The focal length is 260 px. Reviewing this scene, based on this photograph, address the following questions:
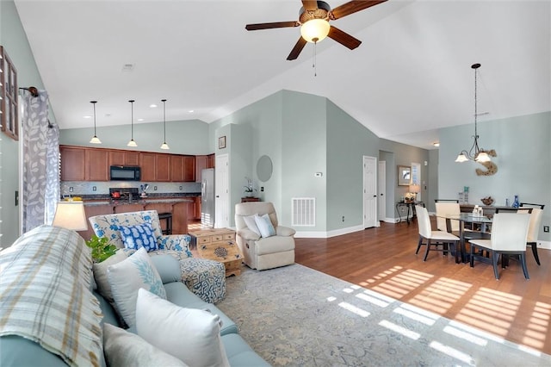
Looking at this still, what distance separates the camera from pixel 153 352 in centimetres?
72

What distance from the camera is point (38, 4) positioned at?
2.18 metres

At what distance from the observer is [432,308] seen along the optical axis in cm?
264

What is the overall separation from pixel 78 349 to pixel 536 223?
5713 millimetres

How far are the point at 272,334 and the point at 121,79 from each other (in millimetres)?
4226

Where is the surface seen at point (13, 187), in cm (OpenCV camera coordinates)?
(-216, 3, 213)

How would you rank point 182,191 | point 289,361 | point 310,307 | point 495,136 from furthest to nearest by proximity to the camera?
point 182,191, point 495,136, point 310,307, point 289,361

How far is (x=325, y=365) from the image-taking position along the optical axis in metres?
1.85

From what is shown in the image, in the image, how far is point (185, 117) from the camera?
26.8 feet

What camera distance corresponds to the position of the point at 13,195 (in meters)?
2.13

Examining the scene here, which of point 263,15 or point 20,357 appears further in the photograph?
point 263,15

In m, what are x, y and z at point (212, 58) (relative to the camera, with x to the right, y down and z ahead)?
(-0.96, -1.89, 3.92)

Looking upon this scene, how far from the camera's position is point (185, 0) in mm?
2502

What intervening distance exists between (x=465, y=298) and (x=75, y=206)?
4.02 meters

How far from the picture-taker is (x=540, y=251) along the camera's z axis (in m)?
4.85

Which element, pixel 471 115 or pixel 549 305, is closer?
pixel 549 305

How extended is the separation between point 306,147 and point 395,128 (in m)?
2.84

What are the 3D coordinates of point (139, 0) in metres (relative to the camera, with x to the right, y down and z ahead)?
(-1.24, -1.67, 2.36)

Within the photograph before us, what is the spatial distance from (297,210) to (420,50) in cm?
378

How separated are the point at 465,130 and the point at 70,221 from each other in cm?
768

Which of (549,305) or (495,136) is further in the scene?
(495,136)

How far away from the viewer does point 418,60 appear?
441cm

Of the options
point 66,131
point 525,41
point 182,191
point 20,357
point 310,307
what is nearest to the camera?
point 20,357
